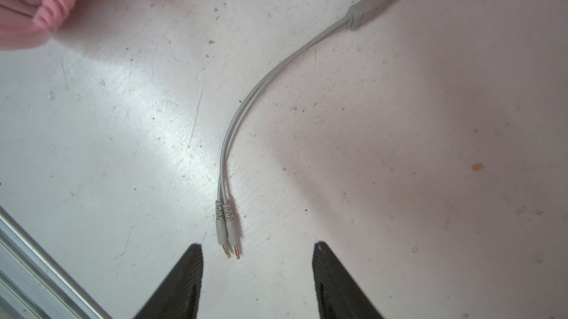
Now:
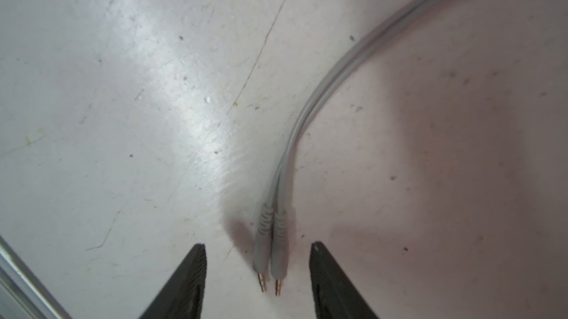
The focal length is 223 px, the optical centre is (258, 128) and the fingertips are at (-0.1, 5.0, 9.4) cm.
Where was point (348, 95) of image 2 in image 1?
[247, 129]
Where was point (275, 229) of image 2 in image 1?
[225, 214]
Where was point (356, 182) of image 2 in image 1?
[265, 176]
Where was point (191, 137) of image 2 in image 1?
[168, 170]
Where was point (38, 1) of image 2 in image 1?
[75, 114]
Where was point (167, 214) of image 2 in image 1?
[162, 221]
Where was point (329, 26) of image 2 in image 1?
[227, 98]
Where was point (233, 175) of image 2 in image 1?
[196, 187]
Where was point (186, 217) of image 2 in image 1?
[173, 220]
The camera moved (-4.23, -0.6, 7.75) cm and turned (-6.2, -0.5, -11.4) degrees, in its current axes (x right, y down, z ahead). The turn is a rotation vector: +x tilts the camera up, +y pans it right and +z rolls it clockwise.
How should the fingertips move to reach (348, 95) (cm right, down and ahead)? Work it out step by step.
In image 1: (247, 129)
Lens distortion: small
Corrected for the turn = (247, 129) rotated by (6.2, 0.5, 11.4) degrees = (251, 103)
Disparity in x = 251 - 348 = -97 px
Pixels from centre = 251 - 258 = -7 px
Depth = (focal length * move right - pixels from centre * move ahead) / disparity = (223 * (-4.23) - (-7) * 7.75) / (-97) = (-943.29 - (-54.25)) / (-97) = -889.04 / (-97) = 9.2 cm
Right of the camera: about 3.7 cm
Down from the camera: about -1.2 cm
From the fingertips = (right, down, depth) - fingertips = (3.7, -1.2, 9.2) - (-0.1, 5.0, 9.4) = (3.8, -6.2, -0.2) cm
Between the fingers? no
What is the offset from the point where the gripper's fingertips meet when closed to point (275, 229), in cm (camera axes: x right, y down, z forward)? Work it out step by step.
In image 1: (225, 214)
Lens distortion: small
Corrected for the turn = (225, 214) rotated by (6.2, 0.5, 11.4) degrees = (215, 180)
Disparity in x = 215 - 275 = -60 px
Pixels from centre = 215 - 258 = -43 px
Depth = (focal length * move right - pixels from centre * move ahead) / disparity = (223 * (-4.23) - (-43) * 7.75) / (-60) = (-943.29 - (-333.25)) / (-60) = -610.04 / (-60) = 10.2 cm
Right of the camera: about 0.8 cm
Down from the camera: about 4.4 cm
From the fingertips = (right, down, depth) - fingertips = (0.8, 4.4, 10.2) - (-0.1, 5.0, 9.4) = (0.9, -0.6, 0.8) cm
Between the fingers? maybe
